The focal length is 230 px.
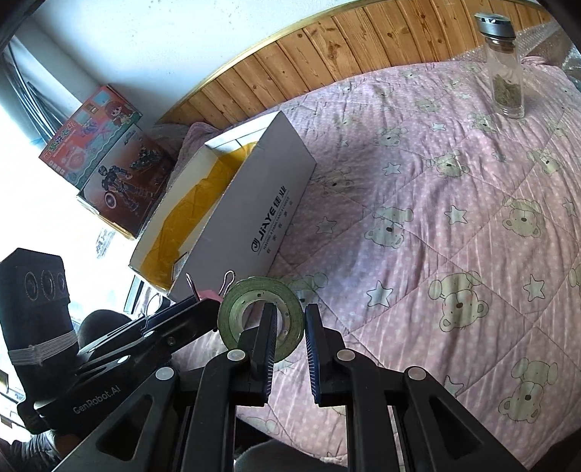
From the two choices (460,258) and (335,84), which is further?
(335,84)

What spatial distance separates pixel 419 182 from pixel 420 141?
0.301 feet

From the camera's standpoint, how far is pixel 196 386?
0.06 m

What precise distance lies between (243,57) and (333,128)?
43.9 centimetres

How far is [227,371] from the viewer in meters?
0.07

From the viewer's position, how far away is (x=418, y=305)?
0.20 m

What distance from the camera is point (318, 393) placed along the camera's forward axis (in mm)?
64

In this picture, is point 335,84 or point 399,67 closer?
point 399,67

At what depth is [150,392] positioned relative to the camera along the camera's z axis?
5.1cm

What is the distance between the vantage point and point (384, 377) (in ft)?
0.22

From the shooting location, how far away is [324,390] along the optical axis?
0.06 meters

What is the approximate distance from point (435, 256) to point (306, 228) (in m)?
0.18

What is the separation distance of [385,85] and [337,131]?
0.21 meters

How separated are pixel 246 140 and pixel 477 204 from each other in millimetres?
388

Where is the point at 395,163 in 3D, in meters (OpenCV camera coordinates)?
(0.154, -0.108, 0.309)

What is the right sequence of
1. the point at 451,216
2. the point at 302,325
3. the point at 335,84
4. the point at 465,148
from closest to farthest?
the point at 302,325, the point at 451,216, the point at 465,148, the point at 335,84

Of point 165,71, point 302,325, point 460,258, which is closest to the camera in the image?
point 302,325

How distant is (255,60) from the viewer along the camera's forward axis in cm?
58.5

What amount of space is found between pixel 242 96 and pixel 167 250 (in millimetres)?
619

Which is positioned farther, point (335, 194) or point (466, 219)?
point (335, 194)

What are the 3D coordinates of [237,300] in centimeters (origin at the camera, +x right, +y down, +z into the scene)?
(-3.0, 3.7, 12.8)

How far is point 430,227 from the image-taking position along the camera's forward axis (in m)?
0.23

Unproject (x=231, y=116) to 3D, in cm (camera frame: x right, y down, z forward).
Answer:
(-23.0, -47.2, 81.8)
